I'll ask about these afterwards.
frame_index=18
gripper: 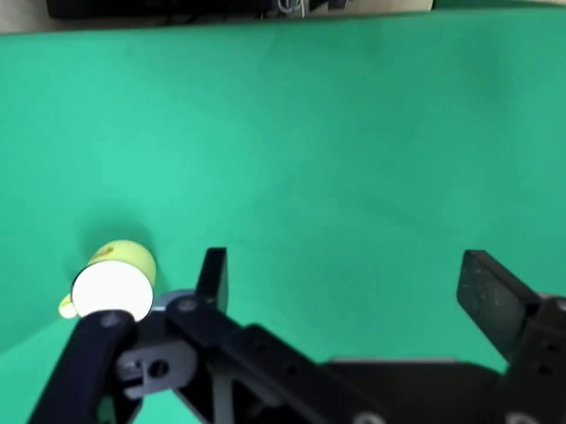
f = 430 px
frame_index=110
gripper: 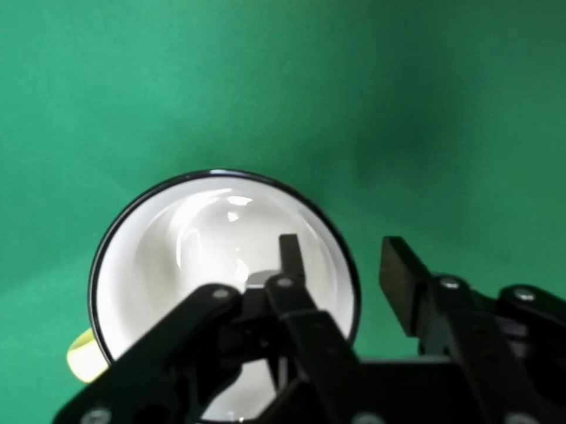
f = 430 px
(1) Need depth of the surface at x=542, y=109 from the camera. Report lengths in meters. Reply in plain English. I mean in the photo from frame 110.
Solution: In camera coordinates, the surface at x=542, y=109 has a depth of 0.237 m.
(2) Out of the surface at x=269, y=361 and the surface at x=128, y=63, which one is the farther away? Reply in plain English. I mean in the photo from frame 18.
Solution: Of the surface at x=269, y=361 and the surface at x=128, y=63, the one sitting further away is the surface at x=128, y=63.
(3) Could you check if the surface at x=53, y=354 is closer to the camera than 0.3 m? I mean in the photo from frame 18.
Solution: no
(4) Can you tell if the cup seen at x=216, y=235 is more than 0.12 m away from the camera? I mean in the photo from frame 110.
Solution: yes
